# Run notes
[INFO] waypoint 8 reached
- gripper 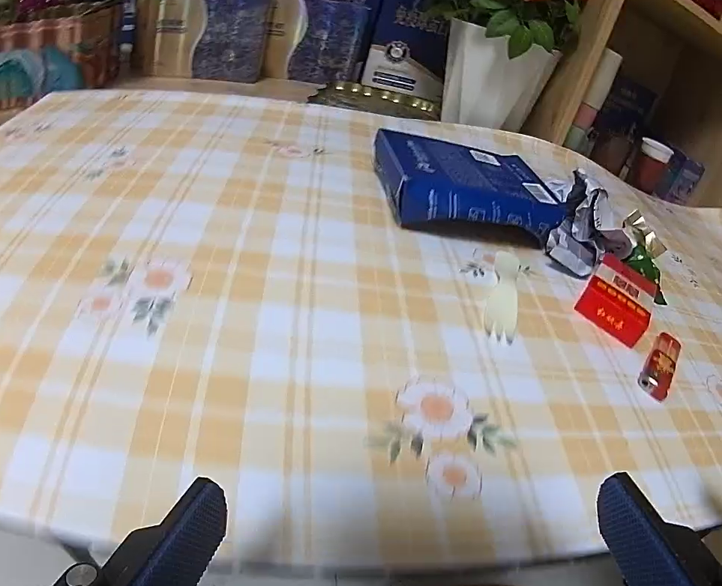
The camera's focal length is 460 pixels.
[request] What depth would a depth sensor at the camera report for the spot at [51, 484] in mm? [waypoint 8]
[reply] 146 millimetres
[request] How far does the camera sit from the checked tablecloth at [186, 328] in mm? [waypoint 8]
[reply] 230 millimetres
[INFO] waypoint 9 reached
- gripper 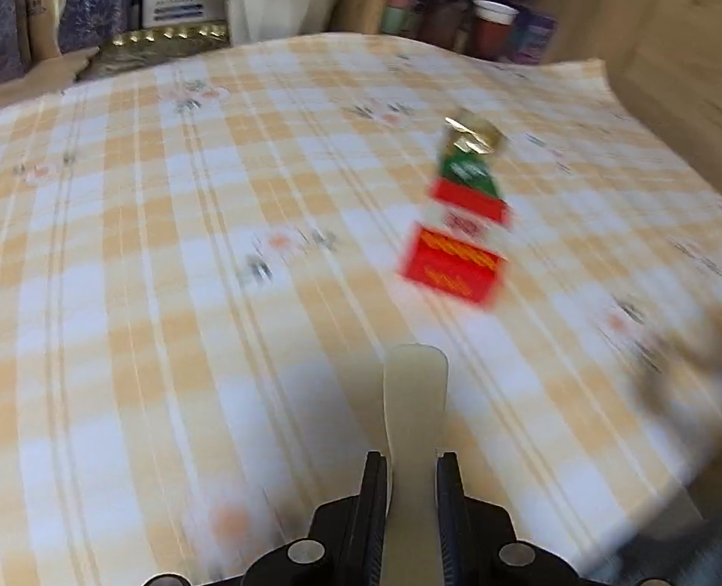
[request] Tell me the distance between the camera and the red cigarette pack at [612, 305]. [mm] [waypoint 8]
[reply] 302 millimetres
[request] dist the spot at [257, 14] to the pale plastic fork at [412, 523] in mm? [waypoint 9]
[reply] 586 millimetres
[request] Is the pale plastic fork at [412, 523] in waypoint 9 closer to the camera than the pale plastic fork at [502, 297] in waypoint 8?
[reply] yes
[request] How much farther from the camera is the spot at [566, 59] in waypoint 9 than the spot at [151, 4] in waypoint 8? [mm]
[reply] 95 millimetres
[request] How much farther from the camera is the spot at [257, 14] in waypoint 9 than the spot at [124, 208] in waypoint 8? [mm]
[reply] 191 millimetres
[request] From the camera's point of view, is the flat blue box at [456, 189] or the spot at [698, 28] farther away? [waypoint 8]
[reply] the spot at [698, 28]
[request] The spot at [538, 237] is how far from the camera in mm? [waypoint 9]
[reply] 332 millimetres
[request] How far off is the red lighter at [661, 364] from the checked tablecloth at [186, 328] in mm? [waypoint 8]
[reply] 312 millimetres
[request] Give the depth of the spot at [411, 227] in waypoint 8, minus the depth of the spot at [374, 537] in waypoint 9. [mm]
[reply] 279 millimetres
